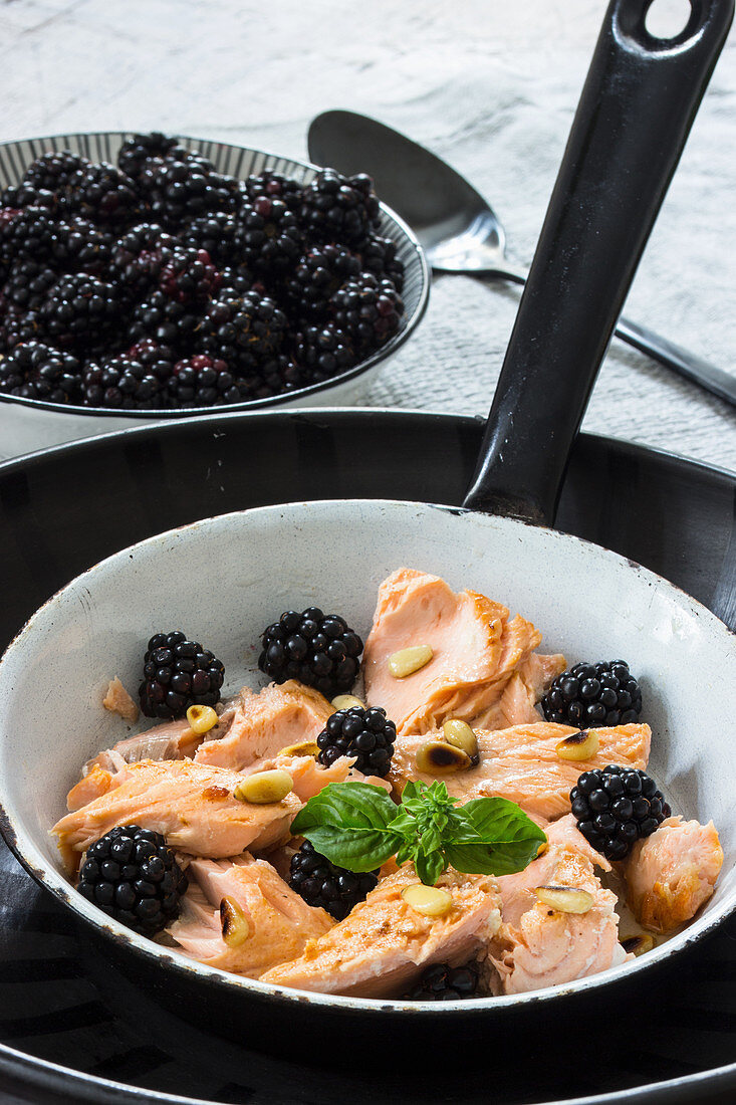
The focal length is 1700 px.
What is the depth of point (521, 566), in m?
0.484
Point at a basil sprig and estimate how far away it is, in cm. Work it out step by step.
Pixel: (418, 830)
Opposite edges: (294, 819), (544, 841)
Apparent size = √((544 - 294)² + (841 - 819)²) = 251 px
Actual size ≈ 5.9 cm
Depth = focal length × actual size / apparent size = 1700 × 5.9 / 251 = 40.0 cm
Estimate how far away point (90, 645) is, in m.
0.455
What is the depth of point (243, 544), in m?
0.482
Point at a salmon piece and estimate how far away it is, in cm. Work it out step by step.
Pixel: (526, 763)
Opposite edges: (389, 775), (648, 754)
Apparent size = √((648 - 389)² + (775 - 754)²) = 260 px
Actual size ≈ 6.7 cm
Depth = focal length × actual size / apparent size = 1700 × 6.7 / 260 = 43.8 cm
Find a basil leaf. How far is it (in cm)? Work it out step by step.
Pixel: (494, 839)
Opposite edges: (444, 848), (540, 830)
Apparent size = √((540 - 444)² + (848 - 830)²) = 98 px
Actual size ≈ 2.3 cm
Depth = focal length × actual size / apparent size = 1700 × 2.3 / 98 = 39.9 cm
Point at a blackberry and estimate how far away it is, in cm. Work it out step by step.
Pixel: (134, 879)
Opposite edges: (96, 841), (173, 918)
Apparent size = √((173 - 96)² + (918 - 841)²) = 109 px
Actual size ≈ 2.5 cm
Depth = focal length × actual size / apparent size = 1700 × 2.5 / 109 = 39.0 cm
